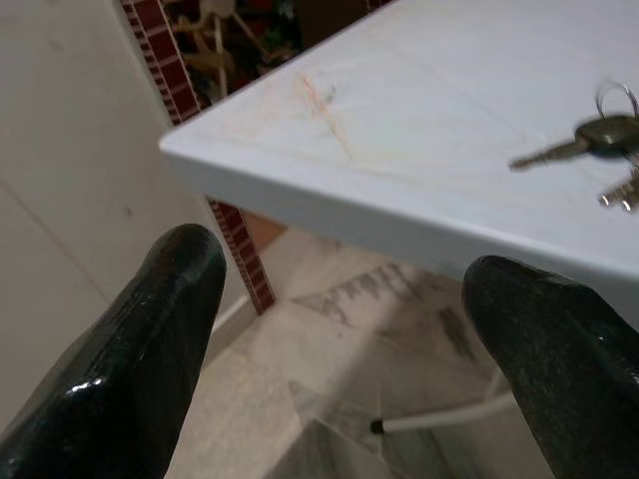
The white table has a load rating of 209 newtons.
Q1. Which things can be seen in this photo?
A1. In view are a white table, some keys on a ring, two black gripper fingers, a pale wall with a dark red tiled strip, and a marble-look floor with a pale leg-like bar near it.

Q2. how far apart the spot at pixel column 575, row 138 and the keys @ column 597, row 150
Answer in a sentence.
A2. The segment joining the spot at pixel column 575, row 138 and the keys @ column 597, row 150 has a length of 15 mm.

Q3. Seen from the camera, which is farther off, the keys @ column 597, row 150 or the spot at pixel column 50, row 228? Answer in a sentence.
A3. Out of the keys @ column 597, row 150 and the spot at pixel column 50, row 228, the one further from the camera is the spot at pixel column 50, row 228.

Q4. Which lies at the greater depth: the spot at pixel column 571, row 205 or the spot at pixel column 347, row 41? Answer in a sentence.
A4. Ranking the spot at pixel column 571, row 205 and the spot at pixel column 347, row 41 by depth, the farther comes out as the spot at pixel column 347, row 41.

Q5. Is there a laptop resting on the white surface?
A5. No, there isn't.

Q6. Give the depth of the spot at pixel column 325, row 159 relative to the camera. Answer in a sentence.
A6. Looking through the camera, the spot at pixel column 325, row 159 is about 296 mm away.

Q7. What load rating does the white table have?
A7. 209 newtons

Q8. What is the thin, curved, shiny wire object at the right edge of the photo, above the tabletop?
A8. It is a metal key ring.

